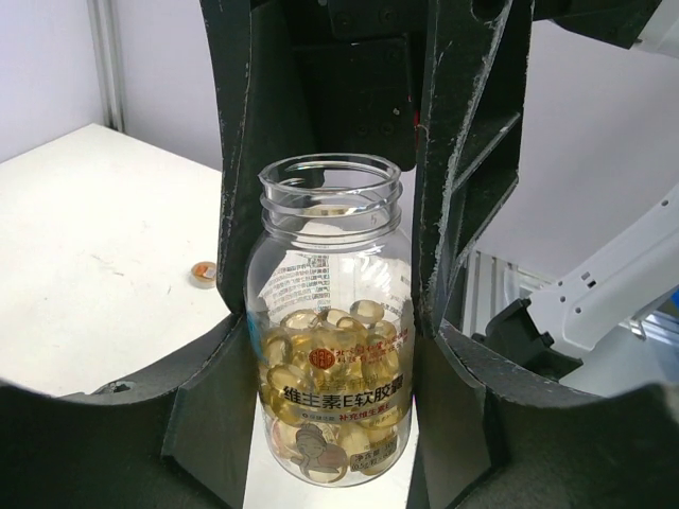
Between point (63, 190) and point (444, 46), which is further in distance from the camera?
point (63, 190)

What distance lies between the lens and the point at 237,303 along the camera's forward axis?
0.409ft

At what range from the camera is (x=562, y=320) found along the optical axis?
390mm

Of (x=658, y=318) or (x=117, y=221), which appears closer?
(x=117, y=221)

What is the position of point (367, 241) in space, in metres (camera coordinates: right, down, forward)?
(0.006, -0.005, 0.102)

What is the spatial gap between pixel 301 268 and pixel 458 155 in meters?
0.048

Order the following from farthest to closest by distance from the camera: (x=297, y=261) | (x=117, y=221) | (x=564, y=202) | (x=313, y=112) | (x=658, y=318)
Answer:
(x=658, y=318) → (x=564, y=202) → (x=117, y=221) → (x=313, y=112) → (x=297, y=261)

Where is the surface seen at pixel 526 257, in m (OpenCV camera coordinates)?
(0.327, -0.007, 0.734)

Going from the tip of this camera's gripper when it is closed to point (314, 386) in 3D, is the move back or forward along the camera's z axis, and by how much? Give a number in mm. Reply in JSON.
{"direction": "back", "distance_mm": 39}

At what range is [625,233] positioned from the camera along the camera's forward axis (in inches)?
14.49

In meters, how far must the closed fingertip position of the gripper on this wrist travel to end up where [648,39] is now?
0.215

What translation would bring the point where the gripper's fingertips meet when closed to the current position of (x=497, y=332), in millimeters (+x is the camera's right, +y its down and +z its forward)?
(169, 60, 298)

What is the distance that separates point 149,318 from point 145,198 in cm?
24.1

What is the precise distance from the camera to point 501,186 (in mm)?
138

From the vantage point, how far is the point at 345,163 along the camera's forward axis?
12.0 cm

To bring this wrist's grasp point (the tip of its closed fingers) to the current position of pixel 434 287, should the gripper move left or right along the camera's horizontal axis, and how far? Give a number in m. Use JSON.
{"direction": "right", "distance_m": 0.026}

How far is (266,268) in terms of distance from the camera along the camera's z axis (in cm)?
10.8

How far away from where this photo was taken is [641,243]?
1.143ft

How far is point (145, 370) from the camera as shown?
3.37 inches

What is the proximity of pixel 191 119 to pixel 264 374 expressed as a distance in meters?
0.753

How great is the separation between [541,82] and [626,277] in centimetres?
34.3

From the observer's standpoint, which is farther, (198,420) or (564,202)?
(564,202)

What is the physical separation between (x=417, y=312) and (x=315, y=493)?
347 mm

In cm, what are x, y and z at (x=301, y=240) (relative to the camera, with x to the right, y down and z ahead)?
(-1.0, -0.5, 10.1)

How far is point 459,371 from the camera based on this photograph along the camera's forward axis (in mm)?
84

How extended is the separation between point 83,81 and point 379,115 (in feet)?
2.561

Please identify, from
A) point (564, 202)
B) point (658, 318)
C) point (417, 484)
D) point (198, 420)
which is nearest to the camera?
point (198, 420)
